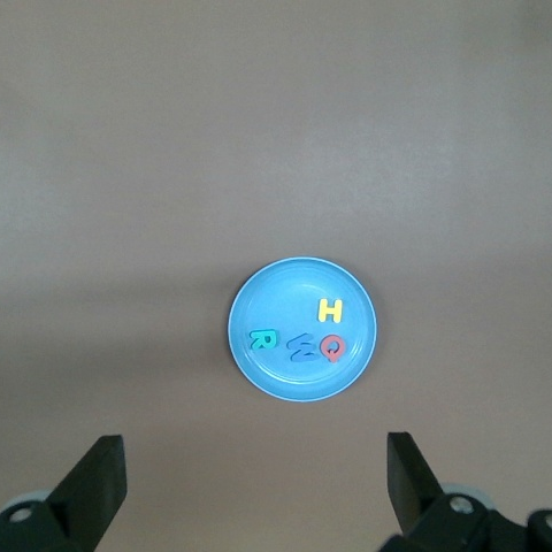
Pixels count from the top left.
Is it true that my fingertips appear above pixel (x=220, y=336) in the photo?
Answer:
no
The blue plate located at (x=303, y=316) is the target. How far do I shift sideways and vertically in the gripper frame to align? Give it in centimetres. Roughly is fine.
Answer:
4 centimetres right, 5 centimetres down
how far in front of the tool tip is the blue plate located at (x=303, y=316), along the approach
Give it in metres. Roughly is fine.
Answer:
around 0.44 metres
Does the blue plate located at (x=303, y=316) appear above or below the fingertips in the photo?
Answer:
above
